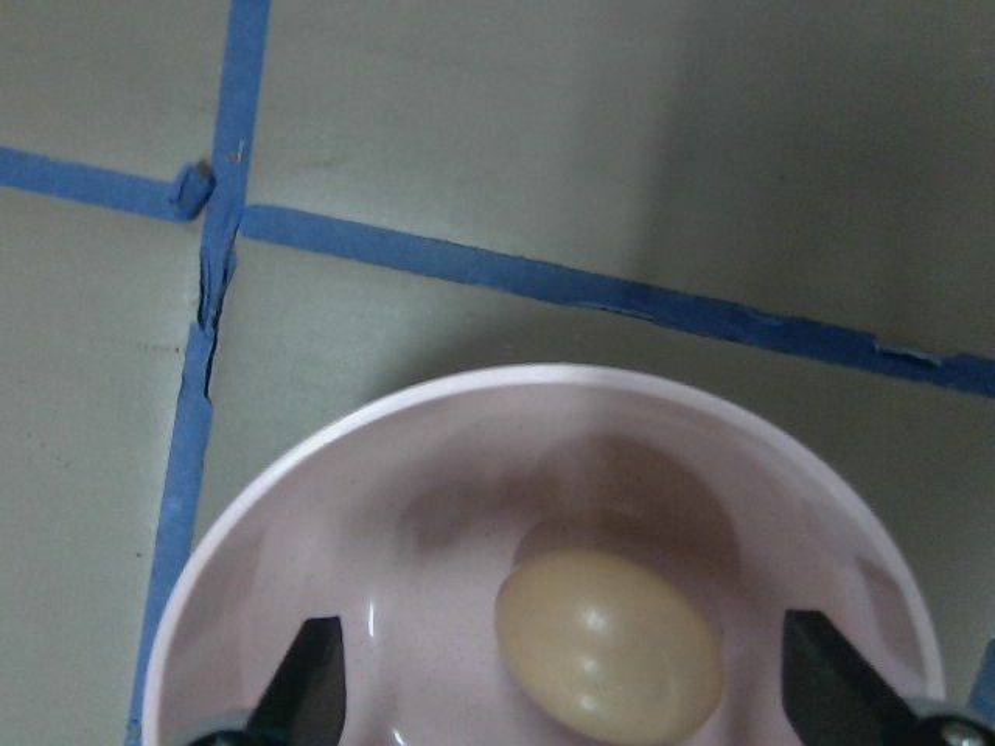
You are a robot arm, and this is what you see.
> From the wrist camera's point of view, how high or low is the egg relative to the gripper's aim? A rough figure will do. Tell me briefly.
Looks like 6 millimetres down.
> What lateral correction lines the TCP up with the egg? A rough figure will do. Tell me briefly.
13 millimetres right, roughly.
